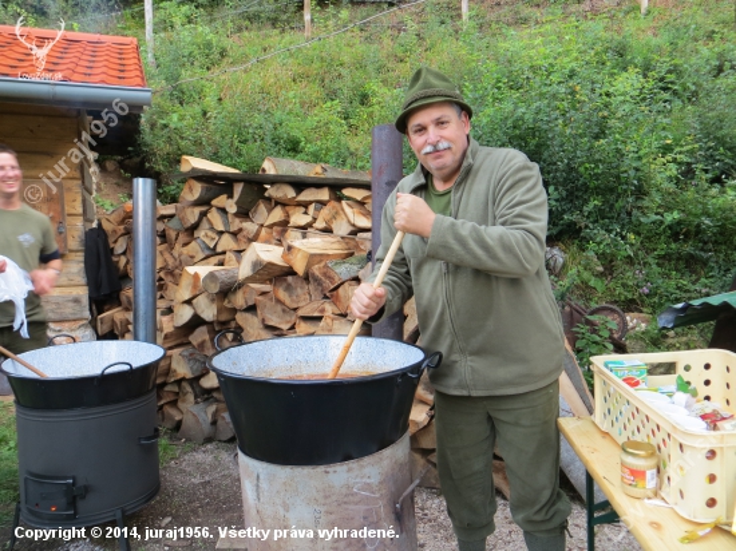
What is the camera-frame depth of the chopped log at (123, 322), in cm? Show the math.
Edges: (122, 309), (121, 338)
Real size across the view ≈ 26.3 cm
Size in the image = √((122 - 121)² + (338 - 309)²) = 29 px
Focal length ≈ 560 px
Depth = focal length · real size / size in the image = 560 · 26.3 / 29 = 507.9 cm
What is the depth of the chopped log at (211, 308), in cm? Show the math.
Edges: (194, 309), (235, 309)
Real size across the view ≈ 29.2 cm
Size in the image = 235 - 194 = 41 px
Depth = focal length · real size / size in the image = 560 · 29.2 / 41 = 398.8 cm
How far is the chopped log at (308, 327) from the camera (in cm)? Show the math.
Edges: (294, 325), (319, 325)
Real size across the view ≈ 15.7 cm
Size in the image = 319 - 294 = 25 px
Depth = focal length · real size / size in the image = 560 · 15.7 / 25 = 351.7 cm
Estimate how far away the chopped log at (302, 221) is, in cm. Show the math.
Edges: (289, 219), (314, 221)
Real size across the view ≈ 18.3 cm
Size in the image = √((314 - 289)² + (221 - 219)²) = 25 px
Depth = focal length · real size / size in the image = 560 · 18.3 / 25 = 409.9 cm
